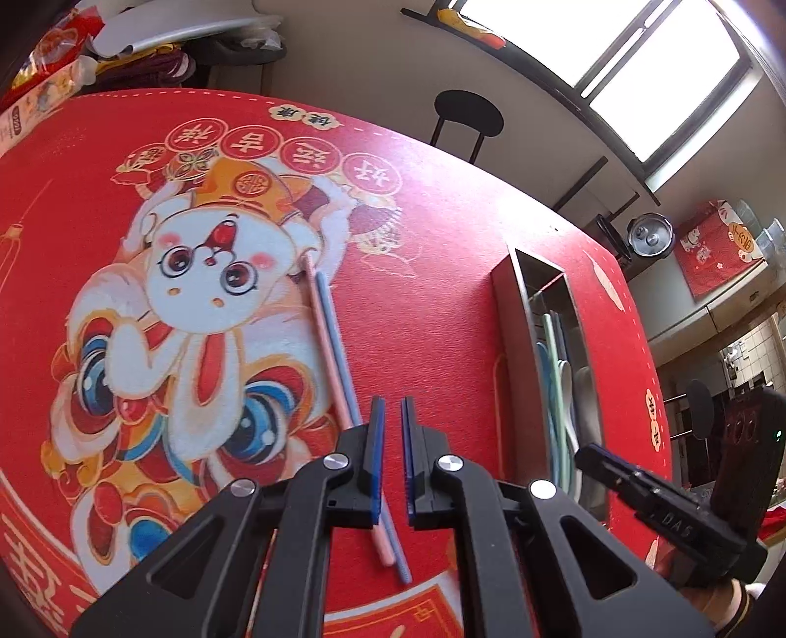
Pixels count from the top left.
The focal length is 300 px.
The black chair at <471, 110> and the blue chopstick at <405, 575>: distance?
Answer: 99.3 centimeters or so.
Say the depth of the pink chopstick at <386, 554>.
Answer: 14.4 centimeters from the camera.
